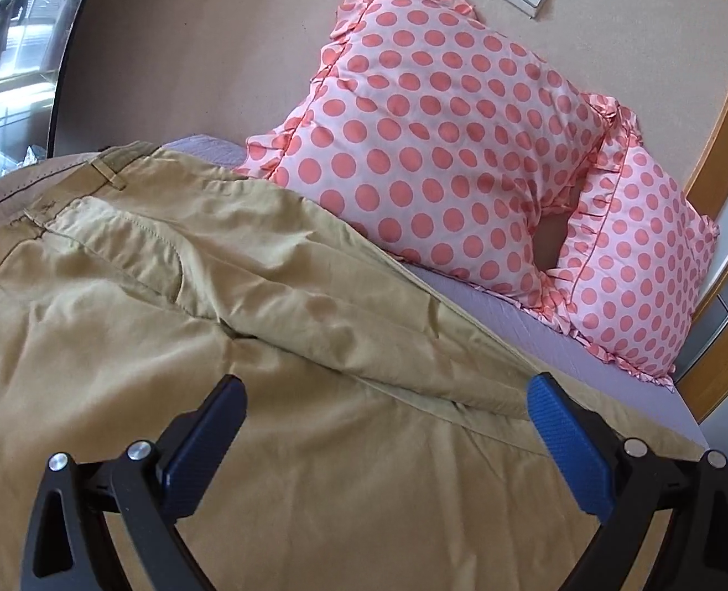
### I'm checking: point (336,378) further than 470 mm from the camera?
no

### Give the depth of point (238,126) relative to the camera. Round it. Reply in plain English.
Point (238,126) appears at a camera distance of 51 cm.

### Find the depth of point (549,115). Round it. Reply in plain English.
Seen from the camera, point (549,115) lies at a depth of 39 cm.

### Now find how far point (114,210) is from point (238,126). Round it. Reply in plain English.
The distance from point (238,126) to point (114,210) is 40 cm.

